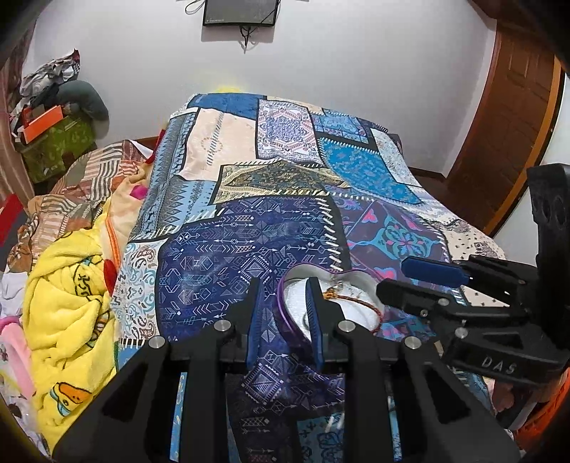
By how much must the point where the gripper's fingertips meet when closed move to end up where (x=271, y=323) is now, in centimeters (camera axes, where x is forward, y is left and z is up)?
(5.2, 1.3, -4.9)

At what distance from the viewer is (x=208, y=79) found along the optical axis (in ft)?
3.36

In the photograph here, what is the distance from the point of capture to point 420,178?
1775mm

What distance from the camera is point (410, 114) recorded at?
4.406 feet

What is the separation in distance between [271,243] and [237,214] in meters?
0.06

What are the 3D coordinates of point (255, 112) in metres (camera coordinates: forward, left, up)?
(0.582, 0.092, 0.351)

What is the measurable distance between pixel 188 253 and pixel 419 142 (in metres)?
2.00

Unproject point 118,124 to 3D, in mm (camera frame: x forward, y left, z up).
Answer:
(1035, 1145, 720)

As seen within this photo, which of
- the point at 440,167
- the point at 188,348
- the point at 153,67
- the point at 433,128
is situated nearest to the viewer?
the point at 188,348

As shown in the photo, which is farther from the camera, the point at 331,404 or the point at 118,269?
the point at 118,269

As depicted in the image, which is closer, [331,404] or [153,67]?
[331,404]

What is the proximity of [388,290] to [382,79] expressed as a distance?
5.191 feet

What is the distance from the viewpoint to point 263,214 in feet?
0.86

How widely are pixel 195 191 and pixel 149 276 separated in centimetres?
15.5

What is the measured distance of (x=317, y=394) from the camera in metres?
0.14

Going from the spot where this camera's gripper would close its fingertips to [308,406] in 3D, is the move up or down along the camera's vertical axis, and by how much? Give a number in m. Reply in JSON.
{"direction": "down", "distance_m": 0.103}

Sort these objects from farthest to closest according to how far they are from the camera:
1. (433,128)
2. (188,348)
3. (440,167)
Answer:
(440,167), (433,128), (188,348)

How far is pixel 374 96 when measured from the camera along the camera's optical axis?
1.23 meters

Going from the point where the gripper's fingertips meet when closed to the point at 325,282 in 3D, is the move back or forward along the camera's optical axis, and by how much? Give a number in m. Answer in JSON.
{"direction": "forward", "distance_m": 0.066}

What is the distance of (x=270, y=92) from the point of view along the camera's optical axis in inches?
45.80

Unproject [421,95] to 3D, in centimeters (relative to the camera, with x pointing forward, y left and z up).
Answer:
(121.6, -104.6, 103.9)

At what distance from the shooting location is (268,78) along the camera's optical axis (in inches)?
42.88

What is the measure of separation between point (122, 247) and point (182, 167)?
0.646ft

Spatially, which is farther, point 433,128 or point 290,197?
point 433,128

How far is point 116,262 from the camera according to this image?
0.26 meters

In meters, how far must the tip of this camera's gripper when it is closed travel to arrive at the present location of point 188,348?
0.07

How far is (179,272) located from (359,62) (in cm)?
151.7
